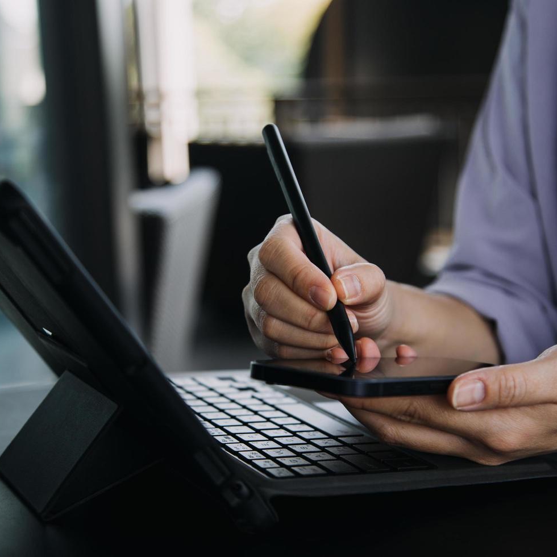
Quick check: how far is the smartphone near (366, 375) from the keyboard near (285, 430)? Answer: Approximately 10.7 centimetres.
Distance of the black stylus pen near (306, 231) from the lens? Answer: 85.8 centimetres, roughly.
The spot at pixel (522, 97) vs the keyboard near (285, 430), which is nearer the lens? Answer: The keyboard near (285, 430), by the look of it.
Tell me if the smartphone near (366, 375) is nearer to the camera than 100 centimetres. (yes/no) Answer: Yes
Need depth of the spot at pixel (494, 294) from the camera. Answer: The depth is 108.4 centimetres.
